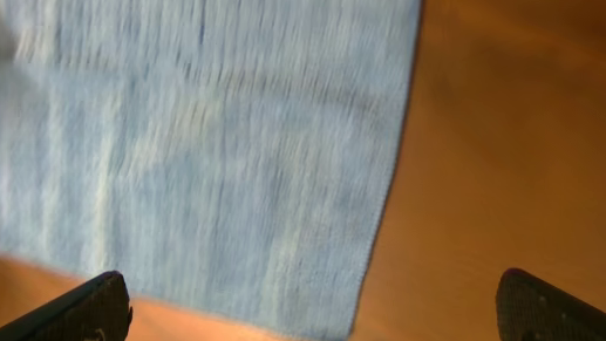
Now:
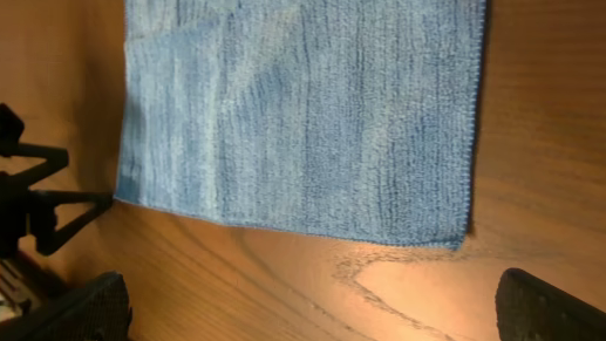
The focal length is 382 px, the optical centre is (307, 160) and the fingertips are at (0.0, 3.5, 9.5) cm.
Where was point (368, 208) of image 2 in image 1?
[271, 304]
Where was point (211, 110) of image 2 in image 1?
[102, 175]
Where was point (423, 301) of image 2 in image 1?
out of view
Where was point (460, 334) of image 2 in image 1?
out of view
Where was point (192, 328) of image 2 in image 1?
out of view
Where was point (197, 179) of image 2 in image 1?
[79, 241]
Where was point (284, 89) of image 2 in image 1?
[193, 182]
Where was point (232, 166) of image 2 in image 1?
[127, 239]
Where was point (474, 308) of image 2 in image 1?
out of view
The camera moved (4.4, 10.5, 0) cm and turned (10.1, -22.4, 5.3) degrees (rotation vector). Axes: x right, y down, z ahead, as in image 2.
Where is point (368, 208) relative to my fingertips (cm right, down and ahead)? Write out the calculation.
In image 1: (271, 304)
Lens distortion: small
With the camera's turn undone = (271, 304) rotated by (-10.1, 22.4, -5.3) degrees = (447, 394)
Shift in y = 394 - 208 = 186 px
Pixels from centre = 394 - 160 = 234 px
Depth = (focal length · move down - pixels from centre · move ahead) / shift = (382 · 10.5 - 234 · 0) / 186 = (4011 - 0) / 186 = 4011 / 186 = 21.6 cm
Right of the camera = (x - centre x) · depth / focal length = (368 - 307) · 21.6 / 382 = 3.4 cm
Down from the camera = (y - centre y) · depth / focal length = (208 - 160) · 21.6 / 382 = 2.7 cm
From the fingertips = (right, down, depth) - fingertips = (3.4, 2.7, 21.6) - (0.0, 3.5, 9.5) = (3.4, -0.8, 12.1) cm
Between the fingers? no
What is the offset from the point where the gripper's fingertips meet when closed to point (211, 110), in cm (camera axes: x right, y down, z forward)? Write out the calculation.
In image 1: (102, 175)
Lens distortion: small
With the camera's turn undone = (102, 175) rotated by (-10.1, 22.4, -5.3) degrees = (270, 249)
Shift in y = 249 - 110 = 139 px
Pixels from centre = 249 - 160 = 89 px
Depth = (focal length · move down - pixels from centre · move ahead) / shift = (382 · 10.5 - 89 · 0) / 139 = (4011 - 0) / 139 = 4011 / 139 = 28.9 cm
Right of the camera = (x - centre x) · depth / focal length = (211 - 307) · 28.9 / 382 = -7.3 cm
Down from the camera = (y - centre y) · depth / focal length = (110 - 160) · 28.9 / 382 = -3.8 cm
From the fingertips = (right, down, depth) - fingertips = (-7.3, -3.8, 28.9) - (0.0, 3.5, 9.5) = (-7.3, -7.3, 19.4) cm
Between the fingers? no
